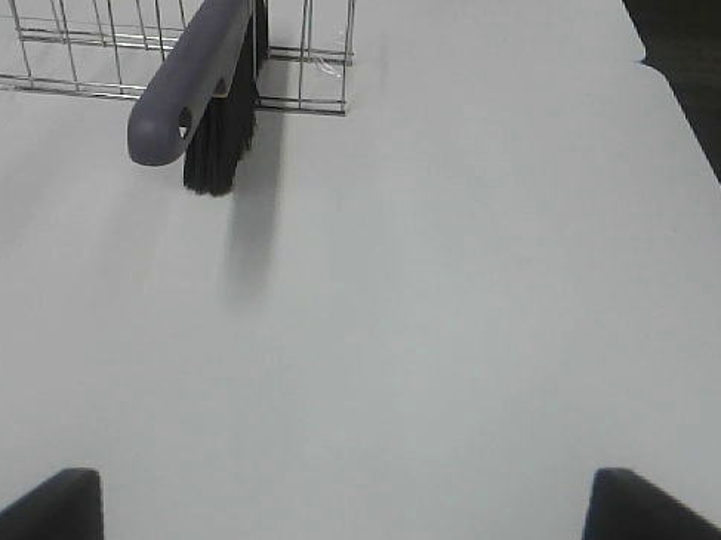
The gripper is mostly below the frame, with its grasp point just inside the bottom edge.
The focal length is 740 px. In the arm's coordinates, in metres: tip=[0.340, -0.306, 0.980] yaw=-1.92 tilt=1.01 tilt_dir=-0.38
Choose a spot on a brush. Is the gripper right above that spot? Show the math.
Brush: at (200, 88)
Going straight down, the gripper lands: below the image
Gap right in the image ≈ -0.066 m
Gap up in the image ≈ 0.302 m
Image right, in the arm's axes = (cos(yaw), sin(yaw)) = (cos(-1.92), sin(-1.92)) = (-0.342, -0.940)
Image up, in the arm's axes = (-sin(yaw), cos(yaw)) = (0.940, -0.342)
Move = gap right × image right + gap up × image up = -0.066 × (-0.342, -0.940) + 0.302 × (0.940, -0.342) = (0.306, -0.041) m
Goal = tip + move = (0.340, -0.306) + (0.306, -0.041) = (0.646, -0.347) m
Distance to move = √(0.306² + (-0.041)²) = 0.309 m
Lined up (within 0.02 m)? 0.309 ≥ 0.02, so no
